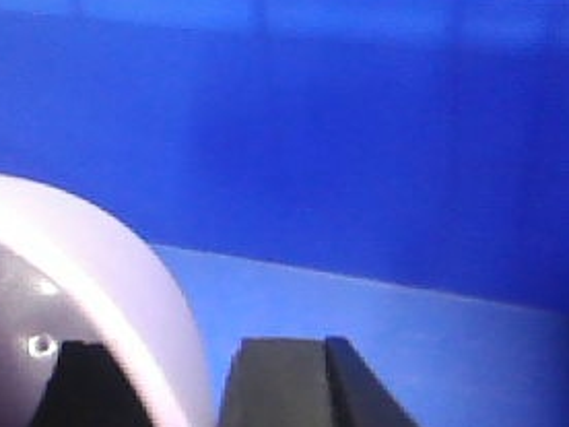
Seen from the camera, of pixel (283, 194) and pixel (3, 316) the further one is pixel (283, 194).
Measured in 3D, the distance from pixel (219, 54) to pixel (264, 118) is 3.2 centimeters.
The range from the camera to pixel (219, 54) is 34.8 centimeters.
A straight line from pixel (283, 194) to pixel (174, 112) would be 5.5 centimeters long.
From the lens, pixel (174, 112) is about 37.5 centimeters away.
